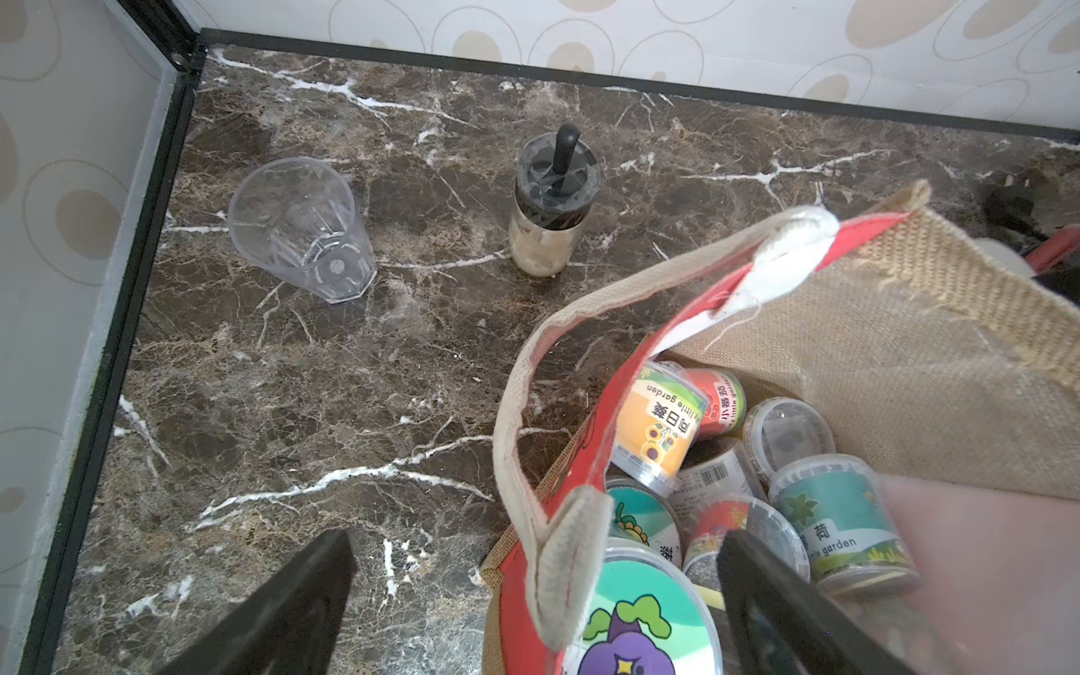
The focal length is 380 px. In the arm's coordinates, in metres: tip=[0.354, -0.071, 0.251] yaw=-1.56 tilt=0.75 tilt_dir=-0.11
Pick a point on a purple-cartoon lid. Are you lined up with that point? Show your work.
Purple-cartoon lid: pixel (637, 631)
Where the gripper would land if lowered vertically: (533, 544)
Offset right in the image ~ 0.049 m
Offset up in the image ~ -0.044 m
Image right, in the arm's axes = (cos(yaw), sin(yaw)) = (cos(-1.56), sin(-1.56)) = (0.011, -1.000)
Image up, in the arm's axes = (-sin(yaw), cos(yaw)) = (1.000, 0.011)
Move = offset right * image right + offset up * image up = 0.049 * (0.011, -1.000) + (-0.044) * (1.000, 0.011) = (-0.043, -0.049) m
Goal = tip + move = (0.354, -0.071) + (-0.043, -0.049) = (0.311, -0.120) m
Length of the move = sqrt((-0.043)**2 + (-0.049)**2) = 0.065 m
Lined up (within 0.02 m)? 0.065 >= 0.02, so no
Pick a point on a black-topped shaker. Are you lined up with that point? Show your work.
Black-topped shaker: pixel (552, 198)
Where the gripper would land if lowered vertically: (533, 544)
Offset right in the image ~ 0.026 m
Offset up in the image ~ 0.185 m
Image right, in the arm's axes = (cos(yaw), sin(yaw)) = (cos(-1.56), sin(-1.56)) = (0.011, -1.000)
Image up, in the arm's axes = (-sin(yaw), cos(yaw)) = (1.000, 0.011)
Move = offset right * image right + offset up * image up = 0.026 * (0.011, -1.000) + 0.185 * (1.000, 0.011) = (0.185, -0.024) m
Goal = tip + move = (0.354, -0.071) + (0.185, -0.024) = (0.539, -0.095) m
Length of the move = sqrt(0.185**2 + (-0.024)**2) = 0.187 m
Lined up (within 0.02 m)? 0.187 >= 0.02, so no
